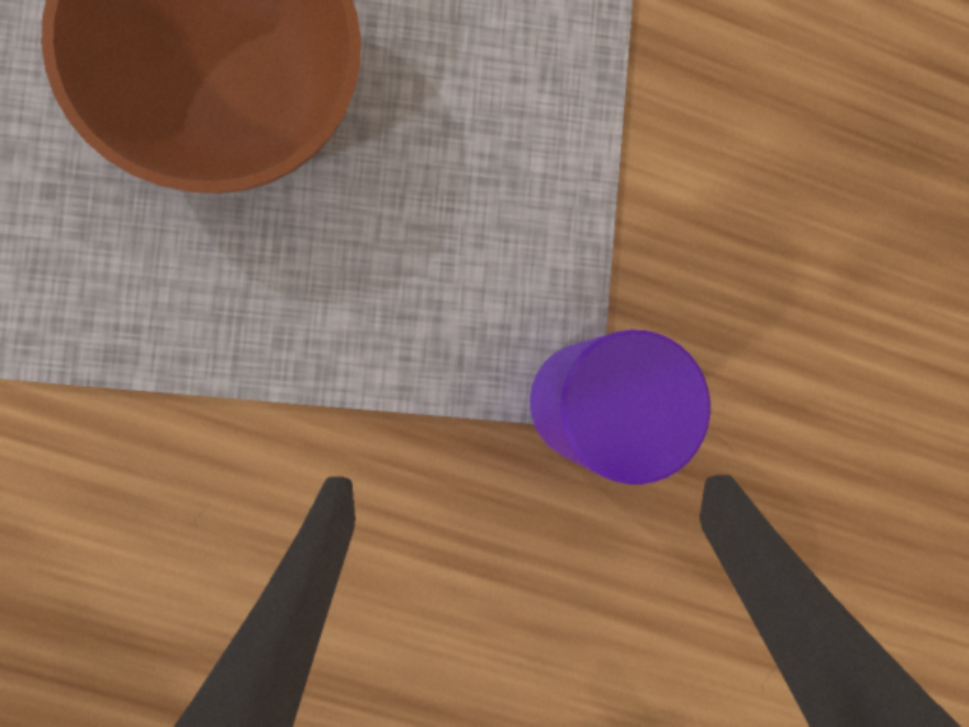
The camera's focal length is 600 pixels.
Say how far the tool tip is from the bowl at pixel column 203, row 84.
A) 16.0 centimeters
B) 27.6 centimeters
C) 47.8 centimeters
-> A
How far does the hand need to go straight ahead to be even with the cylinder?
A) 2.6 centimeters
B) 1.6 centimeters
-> A
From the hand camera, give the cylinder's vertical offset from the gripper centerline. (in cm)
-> 1.0 centimeters up
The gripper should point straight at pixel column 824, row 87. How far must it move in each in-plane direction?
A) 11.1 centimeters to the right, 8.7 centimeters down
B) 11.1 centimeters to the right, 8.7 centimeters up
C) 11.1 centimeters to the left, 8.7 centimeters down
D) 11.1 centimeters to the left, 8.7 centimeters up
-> B
